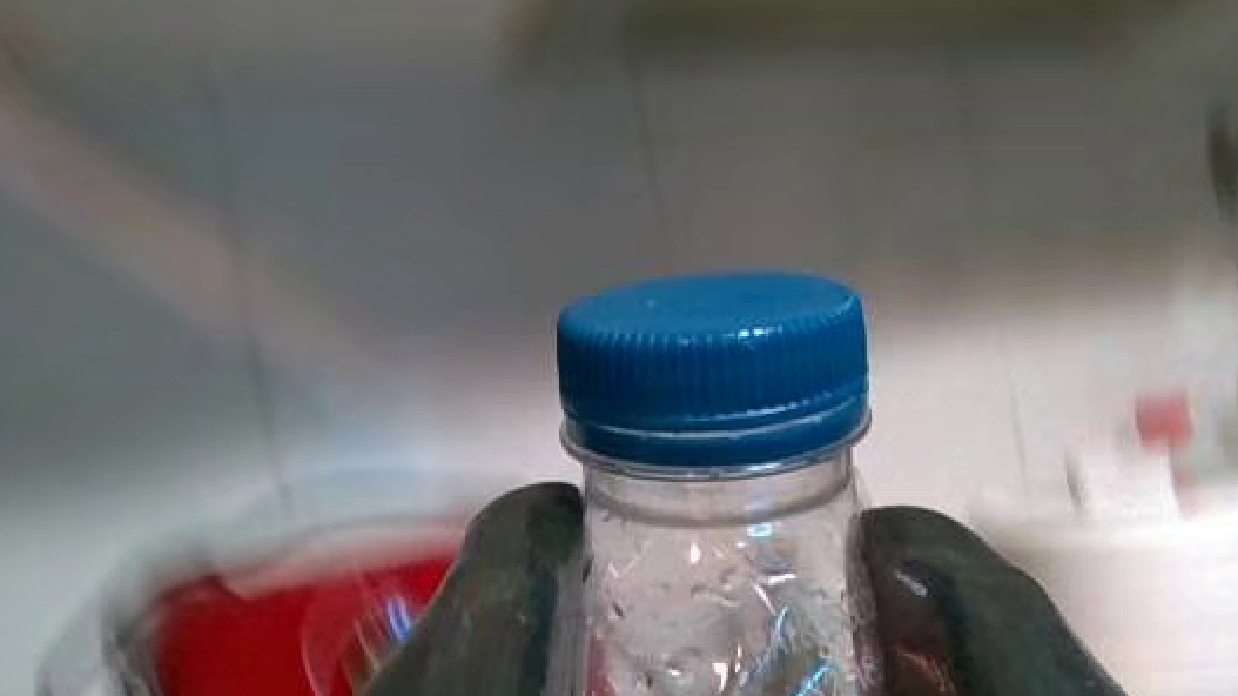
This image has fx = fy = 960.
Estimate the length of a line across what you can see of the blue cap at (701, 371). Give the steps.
Actual size: about 2.9 cm
Edges: (561, 379), (866, 363)
Size in the image = sqrt((866 - 561)^2 + (379 - 363)^2) = 305 px
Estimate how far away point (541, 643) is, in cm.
7.1
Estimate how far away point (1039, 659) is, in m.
0.07
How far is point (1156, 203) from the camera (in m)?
0.90
